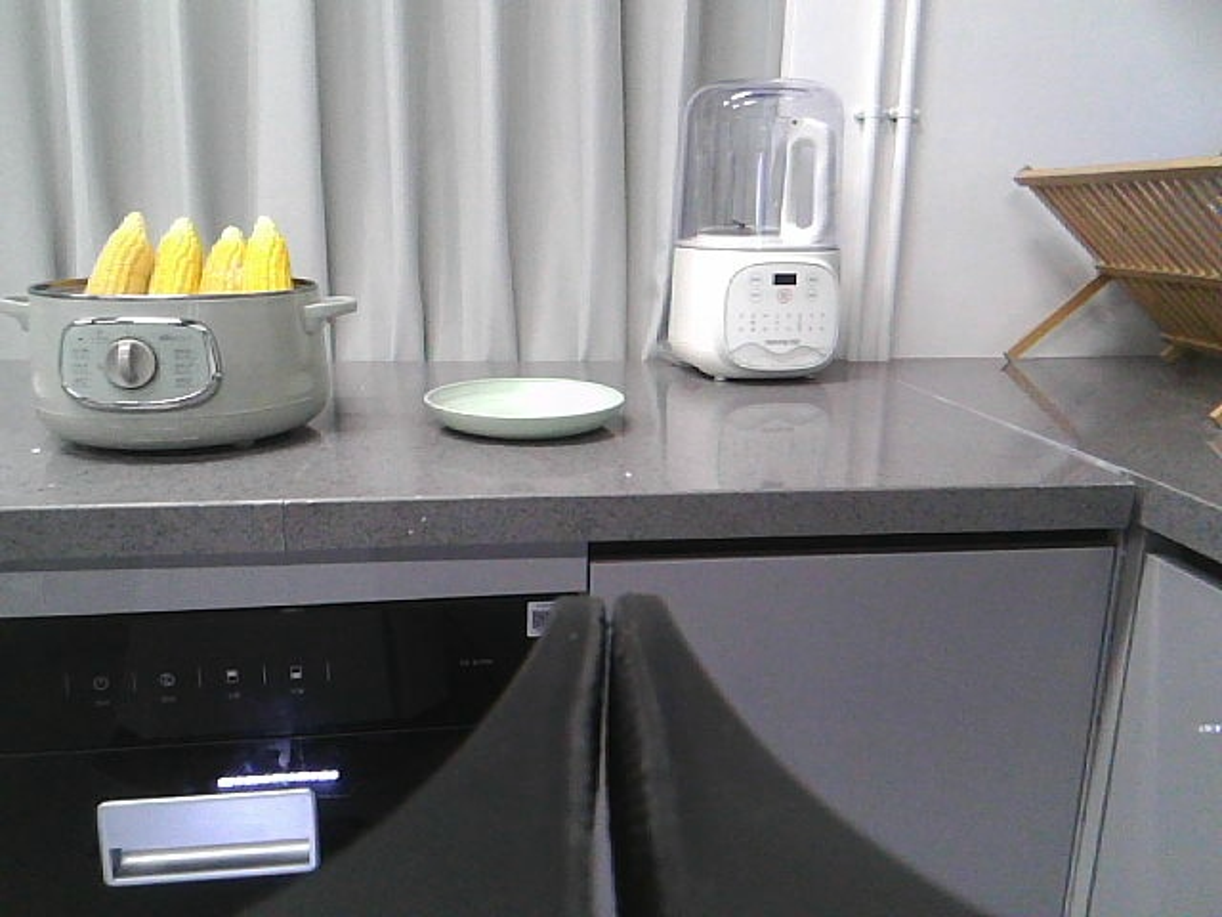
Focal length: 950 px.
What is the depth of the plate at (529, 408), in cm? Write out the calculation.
True size ≈ 18.0 cm
Edge pixels: (430, 408), (619, 408)
Size in pixels = 619 − 430 = 189 px
Distance = focal length × true size ÷ size in pixels = 950 × 18.0 ÷ 189 = 90.5 cm
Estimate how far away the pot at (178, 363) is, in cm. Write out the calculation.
True size ≈ 12.7 cm
Edge pixels: (178, 295), (178, 447)
Size in pixels = 447 − 295 = 152 px
Distance = focal length × true size ÷ size in pixels = 950 × 12.7 ÷ 152 = 79.4 cm
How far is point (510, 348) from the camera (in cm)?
135.0
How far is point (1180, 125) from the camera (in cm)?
140.9
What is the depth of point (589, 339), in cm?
136.2
